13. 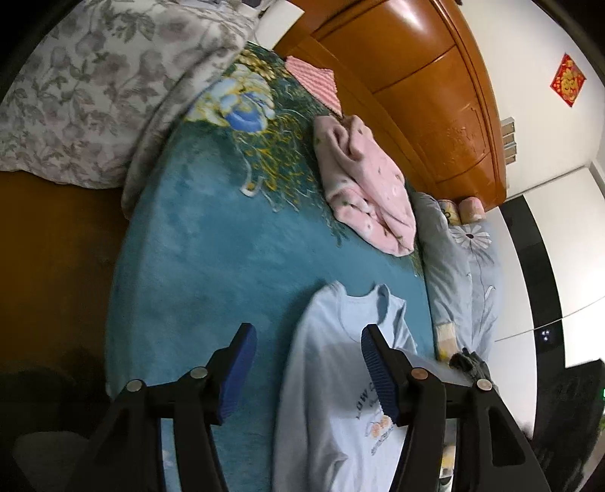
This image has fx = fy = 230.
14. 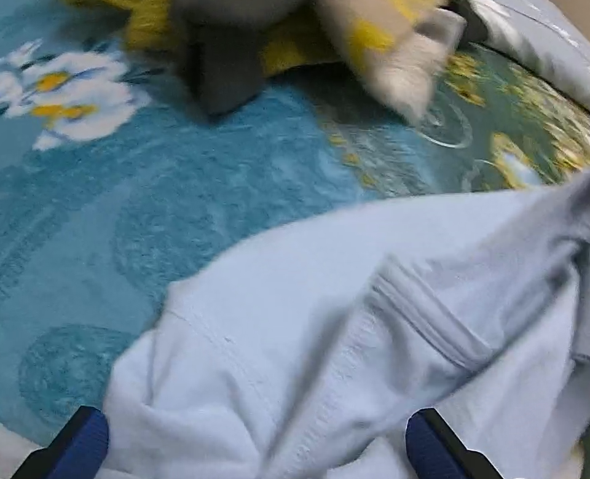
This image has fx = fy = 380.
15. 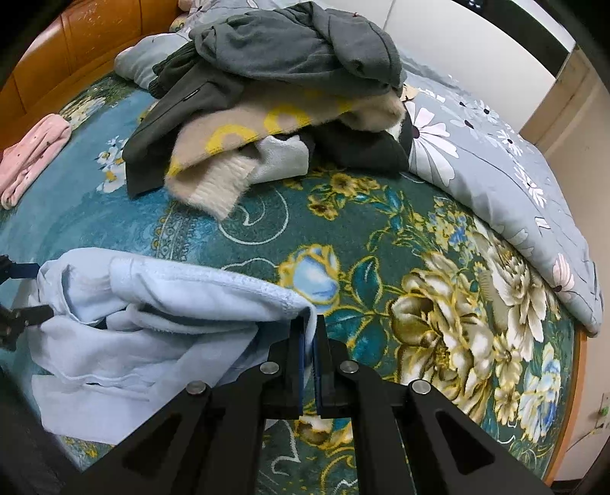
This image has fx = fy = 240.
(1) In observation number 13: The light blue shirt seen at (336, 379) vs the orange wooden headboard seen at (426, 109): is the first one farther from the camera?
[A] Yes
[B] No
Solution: [B] No
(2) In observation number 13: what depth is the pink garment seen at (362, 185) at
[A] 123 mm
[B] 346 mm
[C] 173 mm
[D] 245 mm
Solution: [B] 346 mm
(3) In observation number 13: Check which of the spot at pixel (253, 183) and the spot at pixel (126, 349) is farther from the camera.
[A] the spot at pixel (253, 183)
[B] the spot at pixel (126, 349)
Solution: [A] the spot at pixel (253, 183)
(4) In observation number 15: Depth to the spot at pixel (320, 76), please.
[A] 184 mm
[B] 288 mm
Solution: [A] 184 mm
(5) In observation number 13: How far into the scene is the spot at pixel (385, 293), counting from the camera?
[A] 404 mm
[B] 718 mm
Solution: [A] 404 mm
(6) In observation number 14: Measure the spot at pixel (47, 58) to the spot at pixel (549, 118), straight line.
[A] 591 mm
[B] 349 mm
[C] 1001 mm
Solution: [A] 591 mm
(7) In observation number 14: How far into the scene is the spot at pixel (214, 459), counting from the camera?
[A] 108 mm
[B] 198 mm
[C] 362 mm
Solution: [A] 108 mm
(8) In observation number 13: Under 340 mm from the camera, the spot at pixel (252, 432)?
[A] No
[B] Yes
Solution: [B] Yes
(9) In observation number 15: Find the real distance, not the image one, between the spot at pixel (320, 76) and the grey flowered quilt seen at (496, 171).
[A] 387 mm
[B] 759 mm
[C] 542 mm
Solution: [A] 387 mm
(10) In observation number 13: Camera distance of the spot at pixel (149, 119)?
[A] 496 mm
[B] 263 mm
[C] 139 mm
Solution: [B] 263 mm
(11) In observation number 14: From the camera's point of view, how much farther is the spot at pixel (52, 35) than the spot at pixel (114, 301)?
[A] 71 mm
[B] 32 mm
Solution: [A] 71 mm
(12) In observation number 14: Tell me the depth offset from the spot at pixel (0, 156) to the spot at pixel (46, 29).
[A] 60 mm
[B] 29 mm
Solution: [A] 60 mm
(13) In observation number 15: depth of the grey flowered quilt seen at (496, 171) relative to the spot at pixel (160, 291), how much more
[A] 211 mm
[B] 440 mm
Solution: [A] 211 mm
